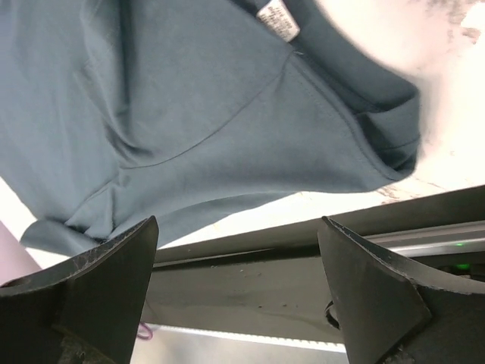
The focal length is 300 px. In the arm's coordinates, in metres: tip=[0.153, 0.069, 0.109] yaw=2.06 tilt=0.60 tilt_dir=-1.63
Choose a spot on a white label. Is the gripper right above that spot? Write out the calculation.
White label: pixel (276, 18)
Spot straight below the gripper: (304, 148)
Error right in the picture: about -0.026 m
Error up in the picture: about 0.085 m
Picture right, in the arm's axes = (cos(yaw), sin(yaw)) = (cos(2.06), sin(2.06)) = (-0.470, 0.883)
Picture up, in the arm's axes = (-sin(yaw), cos(yaw)) = (-0.883, -0.470)
Move = error right * picture right + error up * picture up = -0.026 * (-0.470, 0.883) + 0.085 * (-0.883, -0.470) = (-0.063, -0.063) m
Target = tip + move = (0.153, 0.069) + (-0.063, -0.063) = (0.090, 0.006) m
Distance to move = sqrt((-0.063)^2 + (-0.063)^2) = 0.089 m
Lined up (within 0.02 m)? 0.089 >= 0.02, so no
